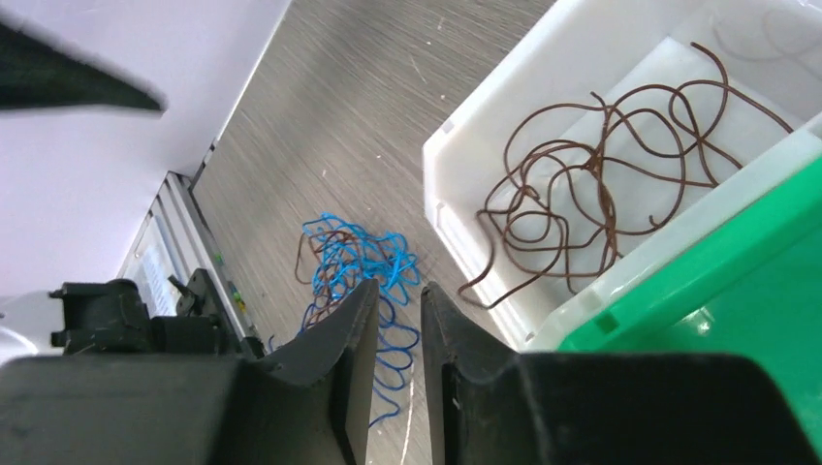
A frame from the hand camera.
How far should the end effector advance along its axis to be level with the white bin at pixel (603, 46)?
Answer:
~12.7 cm
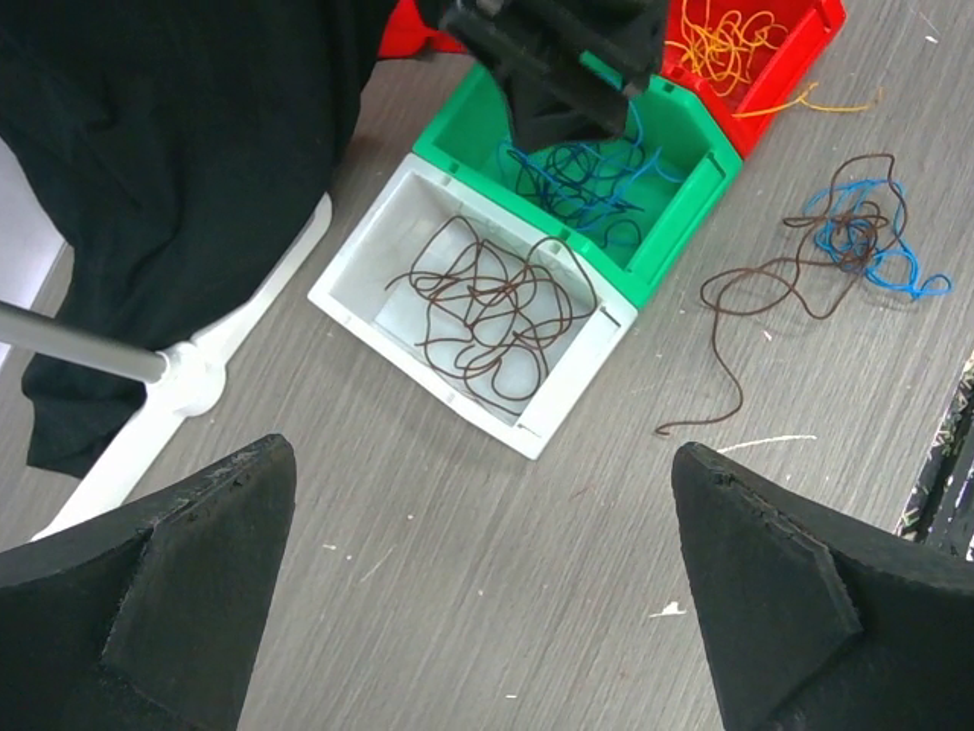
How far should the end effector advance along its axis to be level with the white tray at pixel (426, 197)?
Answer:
~30.7 cm
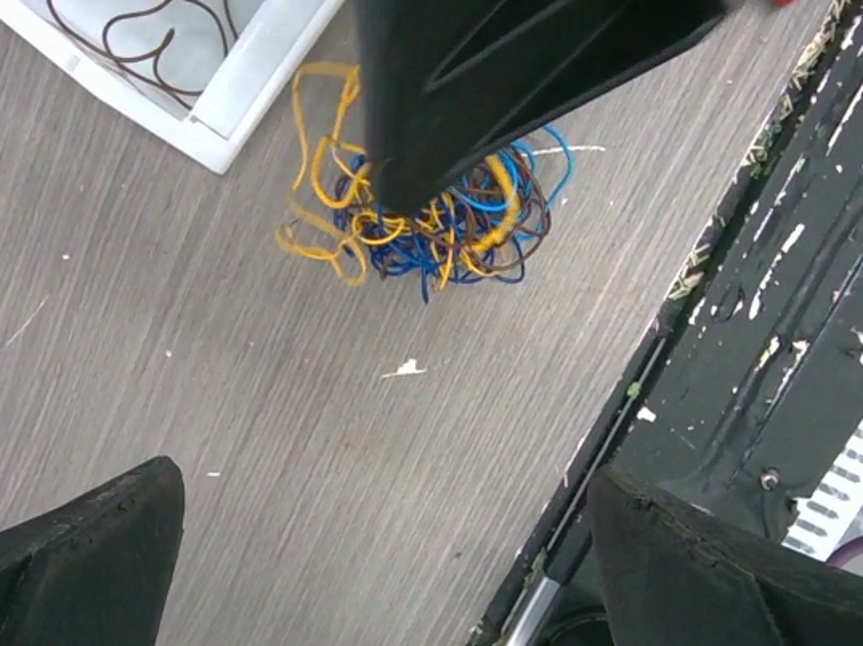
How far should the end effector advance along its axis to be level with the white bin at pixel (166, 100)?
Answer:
~21.1 cm
